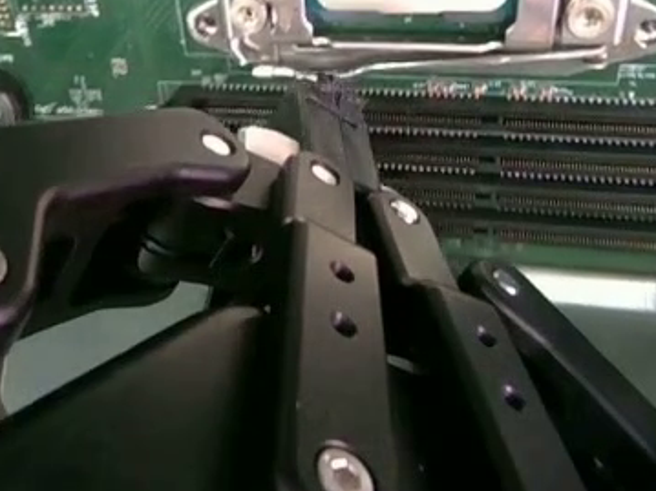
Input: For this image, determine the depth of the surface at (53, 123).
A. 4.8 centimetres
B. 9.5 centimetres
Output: B. 9.5 centimetres
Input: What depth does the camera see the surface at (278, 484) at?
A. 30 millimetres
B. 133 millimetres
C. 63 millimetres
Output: C. 63 millimetres
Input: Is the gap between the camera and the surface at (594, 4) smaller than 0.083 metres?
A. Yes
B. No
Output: B. No
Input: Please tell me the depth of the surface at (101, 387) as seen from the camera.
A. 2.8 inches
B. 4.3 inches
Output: A. 2.8 inches
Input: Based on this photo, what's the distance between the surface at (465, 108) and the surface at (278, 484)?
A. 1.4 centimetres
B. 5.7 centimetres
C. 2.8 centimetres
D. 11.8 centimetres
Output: D. 11.8 centimetres
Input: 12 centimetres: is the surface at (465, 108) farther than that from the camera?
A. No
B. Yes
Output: B. Yes
